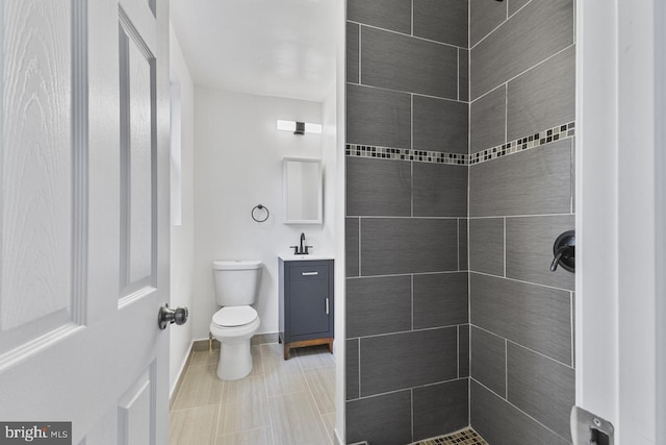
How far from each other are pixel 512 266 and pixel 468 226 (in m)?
0.32

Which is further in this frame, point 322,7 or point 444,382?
point 322,7

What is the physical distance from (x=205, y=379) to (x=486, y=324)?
6.64 feet

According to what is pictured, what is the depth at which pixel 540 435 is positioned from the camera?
1166 millimetres

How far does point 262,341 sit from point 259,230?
111 centimetres

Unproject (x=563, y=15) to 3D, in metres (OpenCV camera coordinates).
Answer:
(0.86, -0.78, 1.08)

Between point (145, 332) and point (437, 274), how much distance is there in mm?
1283

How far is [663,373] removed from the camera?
0.25 m

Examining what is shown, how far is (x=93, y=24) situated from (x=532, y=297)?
62.2 inches

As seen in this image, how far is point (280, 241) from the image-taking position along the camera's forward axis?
2990 mm

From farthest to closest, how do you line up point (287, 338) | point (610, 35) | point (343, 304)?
point (287, 338)
point (343, 304)
point (610, 35)

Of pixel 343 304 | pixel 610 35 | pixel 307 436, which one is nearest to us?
pixel 610 35

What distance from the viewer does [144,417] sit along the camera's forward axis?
2.21 ft

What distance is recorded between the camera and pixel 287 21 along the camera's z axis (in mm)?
1904

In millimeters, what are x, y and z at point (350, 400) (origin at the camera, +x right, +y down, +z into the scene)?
(81, 838, 1353)

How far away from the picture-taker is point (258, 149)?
116 inches

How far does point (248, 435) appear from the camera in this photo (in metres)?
1.62

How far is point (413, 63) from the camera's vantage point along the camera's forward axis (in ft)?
4.80

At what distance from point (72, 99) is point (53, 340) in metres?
0.36

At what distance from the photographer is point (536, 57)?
1187 mm

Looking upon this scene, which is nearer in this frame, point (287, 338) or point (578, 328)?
point (578, 328)

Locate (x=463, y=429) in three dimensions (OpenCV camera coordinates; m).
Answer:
(0.69, 1.10, 1.52)

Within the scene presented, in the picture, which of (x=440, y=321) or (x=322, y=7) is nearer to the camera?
(x=440, y=321)
